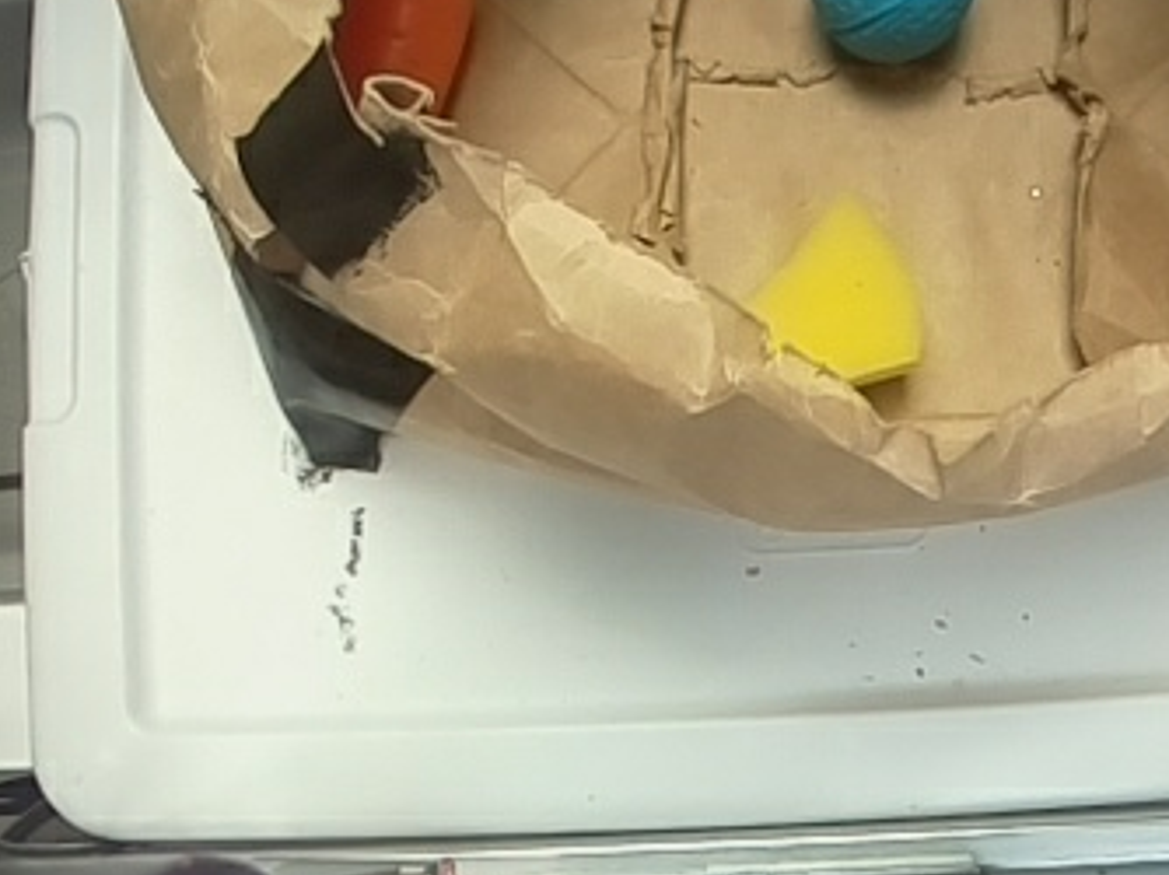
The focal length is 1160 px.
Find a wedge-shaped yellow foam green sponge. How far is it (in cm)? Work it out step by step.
Position in the image: (845, 299)
Edge pixels: (792, 255), (919, 360)
Apparent size = √((919 − 792)² + (360 − 255)²) = 165 px
Actual size ≈ 3.9 cm
Distance = focal length × actual size ÷ apparent size = 1160 × 3.9 ÷ 165 = 27.4 cm
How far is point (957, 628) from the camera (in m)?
0.290
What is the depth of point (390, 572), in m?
0.293
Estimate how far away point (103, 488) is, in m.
0.295
